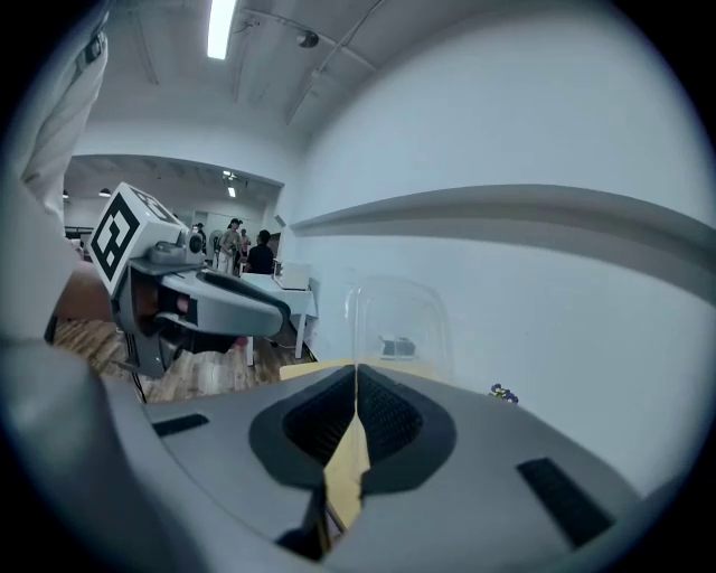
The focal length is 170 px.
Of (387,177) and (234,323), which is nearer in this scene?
(234,323)

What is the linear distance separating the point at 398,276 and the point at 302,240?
169.6cm

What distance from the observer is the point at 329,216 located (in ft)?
4.528

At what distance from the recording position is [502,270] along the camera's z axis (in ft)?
1.637

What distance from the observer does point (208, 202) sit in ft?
12.154

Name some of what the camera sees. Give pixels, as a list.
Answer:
- container [395, 318]

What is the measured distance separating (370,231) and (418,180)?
0.497 meters

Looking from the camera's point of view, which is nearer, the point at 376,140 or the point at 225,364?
the point at 376,140

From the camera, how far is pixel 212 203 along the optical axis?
3769 mm

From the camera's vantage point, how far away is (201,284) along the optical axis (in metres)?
0.103

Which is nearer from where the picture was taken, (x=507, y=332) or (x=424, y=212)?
(x=507, y=332)

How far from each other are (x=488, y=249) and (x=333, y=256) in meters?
1.158

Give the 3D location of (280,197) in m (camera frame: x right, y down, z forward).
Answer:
(-1.138, -1.278, 2.194)

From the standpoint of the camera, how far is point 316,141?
1.860m

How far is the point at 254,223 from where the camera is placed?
4501 millimetres

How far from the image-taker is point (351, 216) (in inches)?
49.74

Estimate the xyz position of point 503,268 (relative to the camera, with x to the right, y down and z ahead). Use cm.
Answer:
(53.2, -5.8, 49.6)

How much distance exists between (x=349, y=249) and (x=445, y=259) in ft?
2.483
